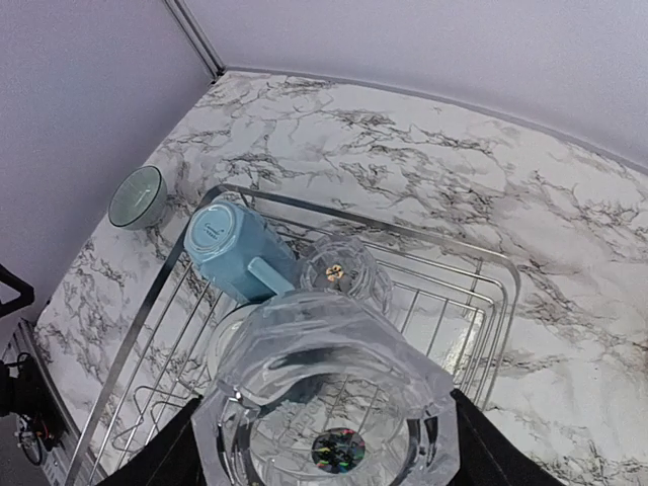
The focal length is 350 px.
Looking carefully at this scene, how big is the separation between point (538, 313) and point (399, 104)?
34.5 cm

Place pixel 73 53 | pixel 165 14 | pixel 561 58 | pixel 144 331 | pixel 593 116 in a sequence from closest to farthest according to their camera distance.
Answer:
pixel 561 58 < pixel 593 116 < pixel 144 331 < pixel 73 53 < pixel 165 14

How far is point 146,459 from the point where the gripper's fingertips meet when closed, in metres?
0.05

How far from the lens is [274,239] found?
32.6 cm

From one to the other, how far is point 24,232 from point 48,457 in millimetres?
418

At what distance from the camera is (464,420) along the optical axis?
0.07 m

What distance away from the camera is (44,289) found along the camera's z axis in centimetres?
57.9

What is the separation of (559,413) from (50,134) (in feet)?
2.81

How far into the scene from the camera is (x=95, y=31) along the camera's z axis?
0.50 meters

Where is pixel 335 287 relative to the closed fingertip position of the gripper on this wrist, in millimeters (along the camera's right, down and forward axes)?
(14, -17, 168)

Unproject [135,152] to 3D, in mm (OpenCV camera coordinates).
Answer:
(-393, -192, 675)

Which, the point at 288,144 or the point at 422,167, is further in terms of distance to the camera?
the point at 288,144

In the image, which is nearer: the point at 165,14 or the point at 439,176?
the point at 439,176

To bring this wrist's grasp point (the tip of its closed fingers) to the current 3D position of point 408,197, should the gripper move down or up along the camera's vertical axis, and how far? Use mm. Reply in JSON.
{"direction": "up", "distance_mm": 102}

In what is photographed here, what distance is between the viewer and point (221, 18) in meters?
0.58

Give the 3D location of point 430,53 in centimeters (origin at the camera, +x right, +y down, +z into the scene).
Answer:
(16.0, -25.9, 41.9)

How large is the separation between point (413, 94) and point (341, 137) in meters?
0.13

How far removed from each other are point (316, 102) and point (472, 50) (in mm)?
262

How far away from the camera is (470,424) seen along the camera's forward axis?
0.07 metres

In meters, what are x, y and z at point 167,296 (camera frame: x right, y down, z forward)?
(-0.206, 0.077, 0.451)

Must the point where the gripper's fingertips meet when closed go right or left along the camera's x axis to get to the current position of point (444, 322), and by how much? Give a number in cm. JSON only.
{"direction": "right", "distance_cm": 12.8}

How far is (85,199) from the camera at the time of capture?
0.61 m

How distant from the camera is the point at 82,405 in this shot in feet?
1.34

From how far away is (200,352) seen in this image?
0.39m

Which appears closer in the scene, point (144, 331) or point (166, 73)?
point (144, 331)

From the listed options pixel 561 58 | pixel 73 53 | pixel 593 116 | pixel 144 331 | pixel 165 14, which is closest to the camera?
pixel 561 58

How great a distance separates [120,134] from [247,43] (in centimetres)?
32.3
